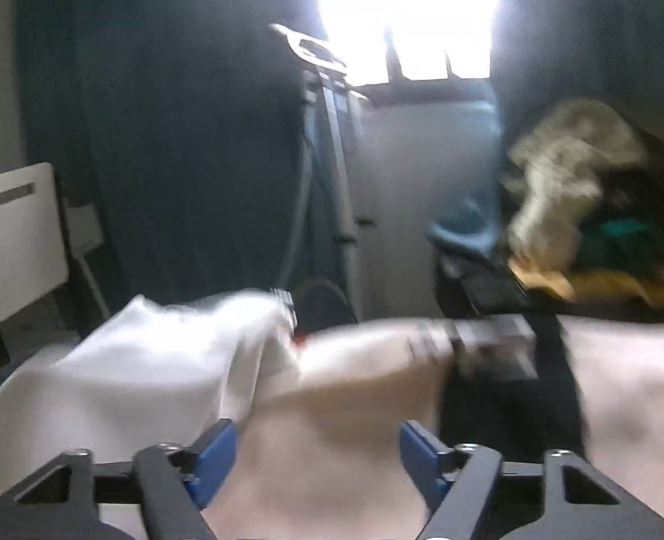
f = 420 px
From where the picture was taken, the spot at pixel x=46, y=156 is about 53.5 in away.
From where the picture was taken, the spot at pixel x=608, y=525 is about 2.2 in away.
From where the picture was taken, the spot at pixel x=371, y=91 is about 49.5 in away.
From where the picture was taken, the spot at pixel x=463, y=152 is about 46.8 in away.
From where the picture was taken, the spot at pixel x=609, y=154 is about 31.3 in away.
